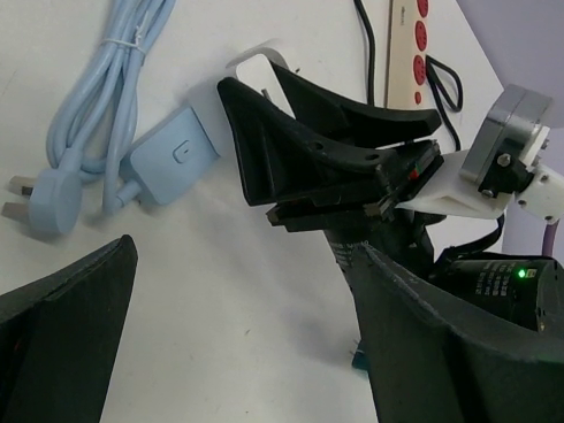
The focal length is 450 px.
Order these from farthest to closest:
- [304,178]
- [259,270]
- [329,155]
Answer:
[259,270]
[304,178]
[329,155]

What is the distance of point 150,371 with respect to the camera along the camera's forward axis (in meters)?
0.319

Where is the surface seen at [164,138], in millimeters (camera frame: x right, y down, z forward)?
(-79, -49, 295)

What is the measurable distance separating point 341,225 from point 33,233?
182 mm

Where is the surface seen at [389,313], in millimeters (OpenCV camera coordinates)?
(26, 24, 109)

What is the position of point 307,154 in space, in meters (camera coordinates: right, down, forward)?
(0.014, -0.031, 0.243)

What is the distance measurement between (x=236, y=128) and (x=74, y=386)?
198 mm

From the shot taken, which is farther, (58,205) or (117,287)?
(58,205)

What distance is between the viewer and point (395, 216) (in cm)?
25.9

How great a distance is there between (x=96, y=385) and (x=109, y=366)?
12 millimetres

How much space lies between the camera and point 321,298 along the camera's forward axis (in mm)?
459

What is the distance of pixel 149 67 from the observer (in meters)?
0.318

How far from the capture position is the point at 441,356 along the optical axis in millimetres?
79

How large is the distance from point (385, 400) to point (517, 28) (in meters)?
0.783

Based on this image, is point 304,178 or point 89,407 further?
point 304,178

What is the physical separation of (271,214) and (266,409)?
0.209 m

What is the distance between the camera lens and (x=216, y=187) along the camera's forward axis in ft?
1.192

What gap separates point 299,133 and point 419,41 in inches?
14.79

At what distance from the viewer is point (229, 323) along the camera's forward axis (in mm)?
372

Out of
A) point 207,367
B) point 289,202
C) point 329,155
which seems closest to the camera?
point 329,155

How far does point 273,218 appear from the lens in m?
0.285

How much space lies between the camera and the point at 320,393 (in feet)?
1.502

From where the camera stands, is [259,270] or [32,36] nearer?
[32,36]
